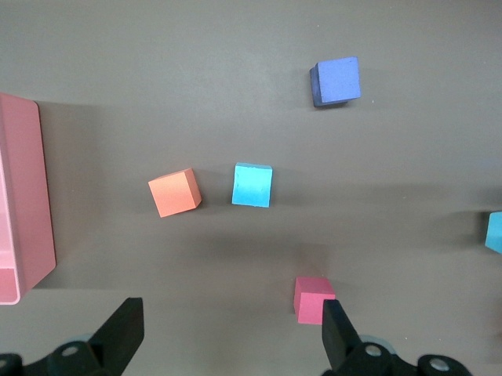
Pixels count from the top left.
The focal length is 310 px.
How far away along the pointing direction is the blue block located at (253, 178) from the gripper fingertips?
31.3 centimeters
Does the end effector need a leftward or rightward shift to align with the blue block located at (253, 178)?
right
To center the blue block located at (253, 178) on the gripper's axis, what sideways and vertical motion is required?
right: 1.0 centimeters; up: 5.6 centimeters
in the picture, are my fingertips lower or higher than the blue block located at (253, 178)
lower
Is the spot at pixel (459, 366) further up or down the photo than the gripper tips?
down
